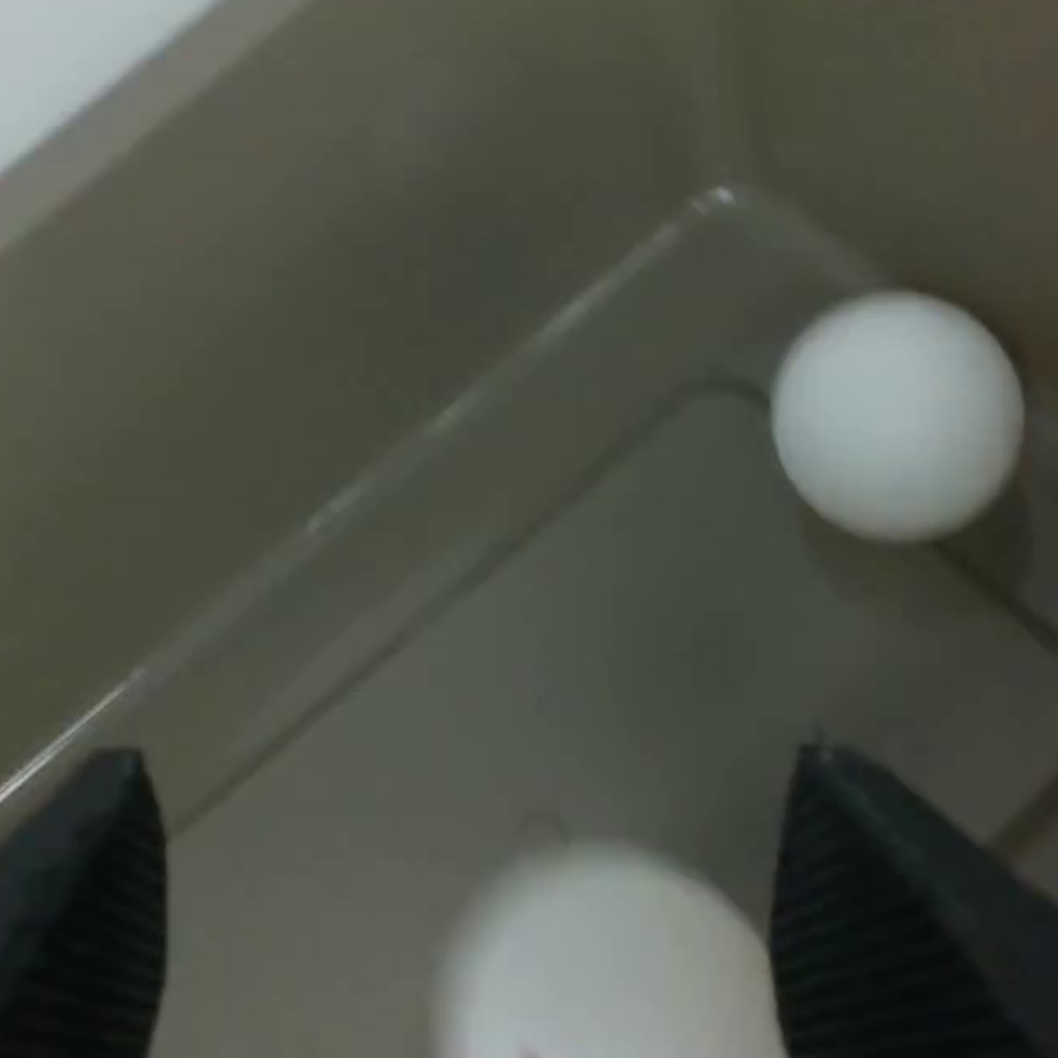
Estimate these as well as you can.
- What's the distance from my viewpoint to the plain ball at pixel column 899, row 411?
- Roughly 24.3 centimeters from the viewpoint.
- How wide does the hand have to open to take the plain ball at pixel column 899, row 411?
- Roughly 4.2 centimeters.
